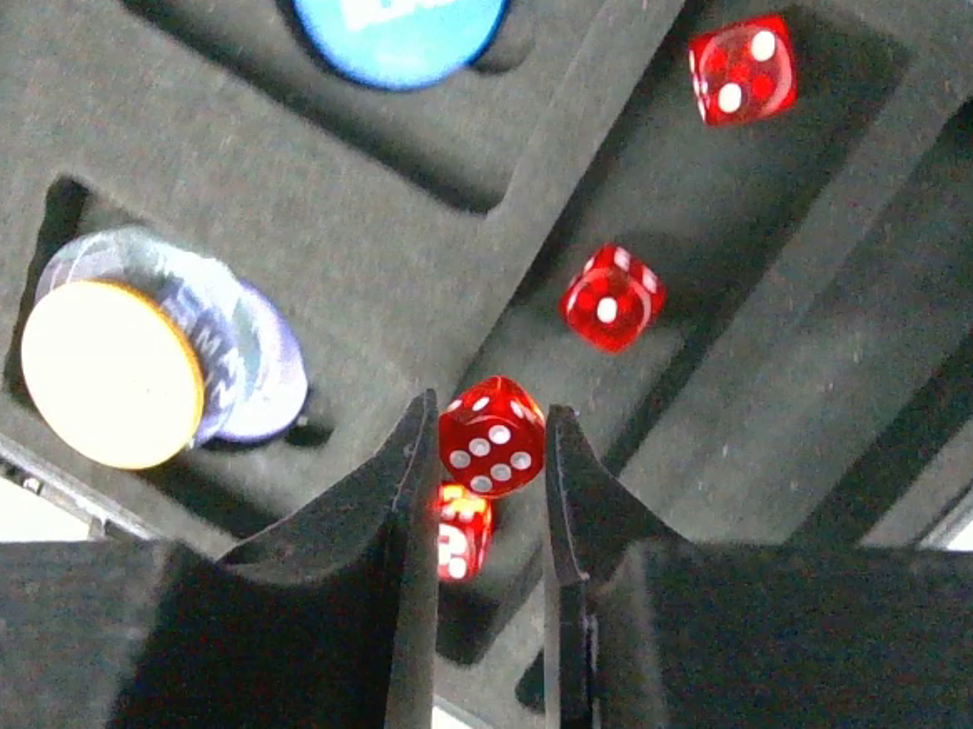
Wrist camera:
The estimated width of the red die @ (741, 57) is 2cm.
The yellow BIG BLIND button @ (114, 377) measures 5cm across.
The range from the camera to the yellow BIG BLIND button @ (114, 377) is 18cm.
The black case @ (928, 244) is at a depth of 16cm.
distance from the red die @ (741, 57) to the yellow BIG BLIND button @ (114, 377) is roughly 16cm
